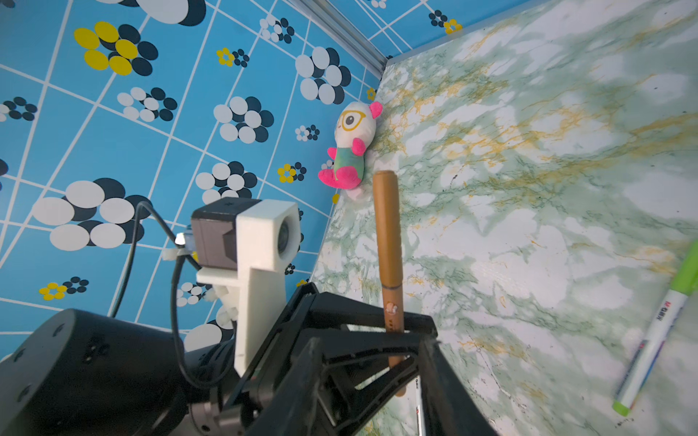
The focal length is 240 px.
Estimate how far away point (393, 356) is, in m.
0.14
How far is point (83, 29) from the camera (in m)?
0.39
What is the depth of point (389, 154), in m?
0.52
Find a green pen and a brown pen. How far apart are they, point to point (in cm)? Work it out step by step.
Green pen: at (629, 388), depth ≈ 19.1 cm
Brown pen: at (386, 194), depth ≈ 11.2 cm
Offset across the image ≈ 24.1 cm
Depth offset = 19.1 - 11.2 = 7.9 cm
Total distance = √(offset across the image² + depth offset²) = √(24.1² + 7.9²) = 25.4 cm
